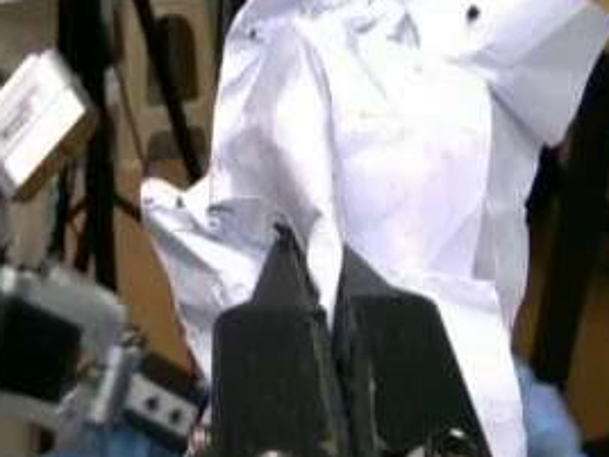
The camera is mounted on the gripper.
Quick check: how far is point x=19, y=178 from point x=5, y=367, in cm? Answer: 5.1 cm
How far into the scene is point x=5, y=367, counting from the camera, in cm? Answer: 25.3 cm
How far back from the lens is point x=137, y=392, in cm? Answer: 27.1 cm
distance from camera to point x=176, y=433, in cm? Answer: 27.5 cm
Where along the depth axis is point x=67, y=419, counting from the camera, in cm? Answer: 26.3 cm
